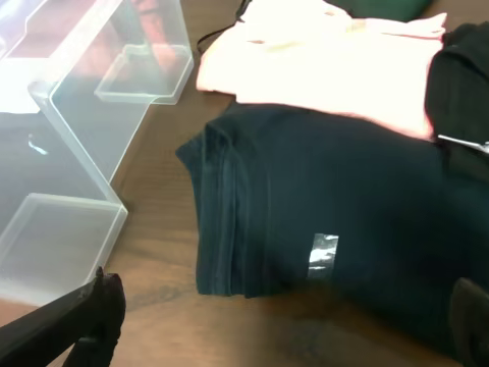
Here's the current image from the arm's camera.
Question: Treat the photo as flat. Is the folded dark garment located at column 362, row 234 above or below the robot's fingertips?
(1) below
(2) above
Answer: 2

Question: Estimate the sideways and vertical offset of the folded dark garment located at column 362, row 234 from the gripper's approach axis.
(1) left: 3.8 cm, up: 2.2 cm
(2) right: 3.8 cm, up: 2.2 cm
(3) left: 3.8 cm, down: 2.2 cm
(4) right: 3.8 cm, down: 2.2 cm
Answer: 4

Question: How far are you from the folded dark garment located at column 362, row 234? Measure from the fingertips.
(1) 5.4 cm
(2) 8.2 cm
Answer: 2

